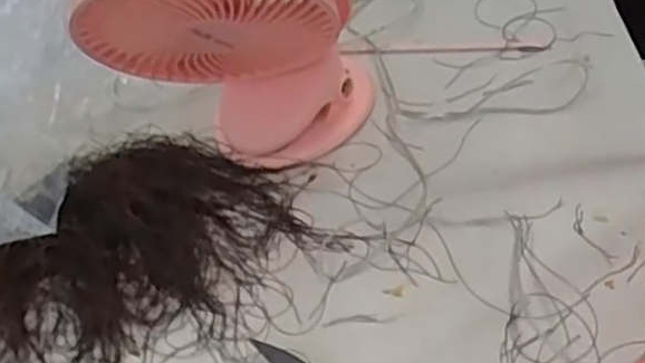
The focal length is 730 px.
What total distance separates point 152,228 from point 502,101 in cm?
23.6

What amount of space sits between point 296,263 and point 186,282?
62 millimetres

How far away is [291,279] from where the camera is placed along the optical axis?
1.403ft

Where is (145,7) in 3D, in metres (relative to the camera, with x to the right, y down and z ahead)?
(-0.085, -0.086, 0.377)

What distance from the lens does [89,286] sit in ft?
1.433

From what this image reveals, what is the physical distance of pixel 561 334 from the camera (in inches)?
14.63

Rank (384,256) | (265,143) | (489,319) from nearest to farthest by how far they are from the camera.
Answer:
(489,319)
(384,256)
(265,143)

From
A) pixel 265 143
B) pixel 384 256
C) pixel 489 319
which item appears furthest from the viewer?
pixel 265 143

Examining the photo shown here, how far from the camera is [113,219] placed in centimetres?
43.6

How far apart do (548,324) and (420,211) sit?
0.346 ft

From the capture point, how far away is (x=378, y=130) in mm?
485

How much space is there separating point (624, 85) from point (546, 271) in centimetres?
16.7

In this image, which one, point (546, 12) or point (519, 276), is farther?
point (546, 12)

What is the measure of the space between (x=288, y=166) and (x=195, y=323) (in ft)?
0.369

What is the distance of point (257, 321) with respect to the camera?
416mm

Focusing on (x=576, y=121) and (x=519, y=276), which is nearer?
(x=519, y=276)

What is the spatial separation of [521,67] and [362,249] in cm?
18.5

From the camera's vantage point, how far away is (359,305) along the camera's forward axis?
0.408 metres

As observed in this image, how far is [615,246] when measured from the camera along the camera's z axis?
1.307 feet

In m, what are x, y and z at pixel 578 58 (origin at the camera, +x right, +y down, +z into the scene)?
(0.180, -0.086, 0.487)

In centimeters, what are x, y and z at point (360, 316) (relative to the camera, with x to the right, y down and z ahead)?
(2.2, 7.4, 40.4)

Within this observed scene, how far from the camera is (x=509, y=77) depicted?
49.9 cm

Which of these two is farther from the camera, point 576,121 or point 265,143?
point 265,143
